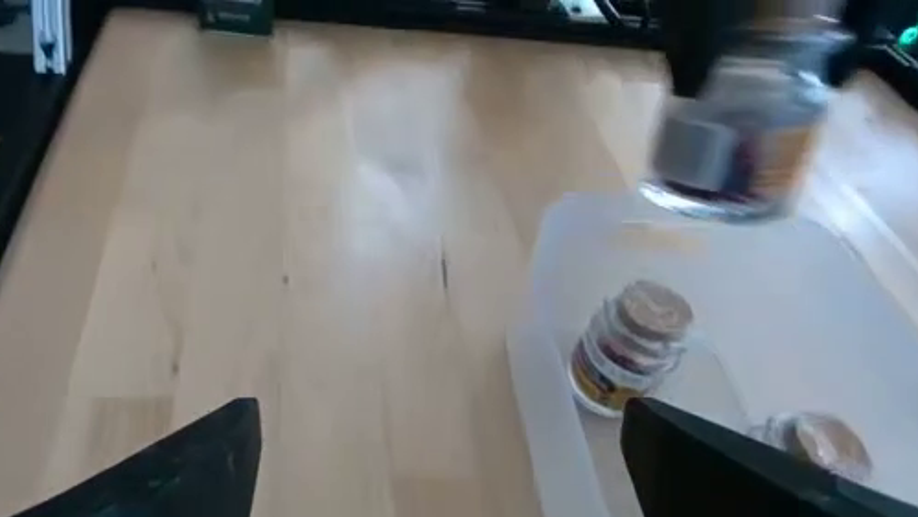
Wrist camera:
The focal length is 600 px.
- Taking max over x of the image's centre point and the jar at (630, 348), which would be picked, the centre or the object?
a: the object
b: the centre
- a
- If I widen the canvas only on the side where the jar lies relative to the gripper, do I extend the left or right edge?
a: left
b: right
- b
